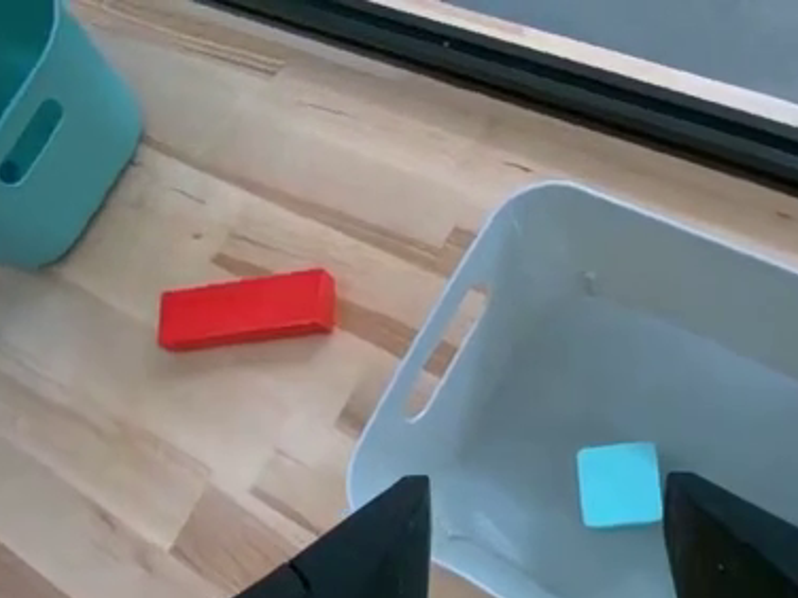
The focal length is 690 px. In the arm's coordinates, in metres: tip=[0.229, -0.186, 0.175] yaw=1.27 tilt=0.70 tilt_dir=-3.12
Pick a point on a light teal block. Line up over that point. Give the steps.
Light teal block: pixel (618, 486)
Where the gripper would land: (637, 558)
Error right in the picture ≈ -0.003 m
Error up in the picture ≈ 0.024 m
Picture right, in the arm's axes = (cos(yaw), sin(yaw)) = (cos(1.27), sin(1.27)) = (0.296, 0.955)
Picture up, in the arm's axes = (-sin(yaw), cos(yaw)) = (-0.955, 0.296)
Move = error right × picture right + error up × picture up = -0.003 × (0.296, 0.955) + 0.024 × (-0.955, 0.296) = (-0.024, 0.004) m
Target = tip + move = (0.229, -0.186) + (-0.024, 0.004) = (0.205, -0.182) m
Length of the move = √((-0.024)² + 0.004²) = 0.024 m
Already lined up (within 0.02 m)? 0.024 ≥ 0.02, so no
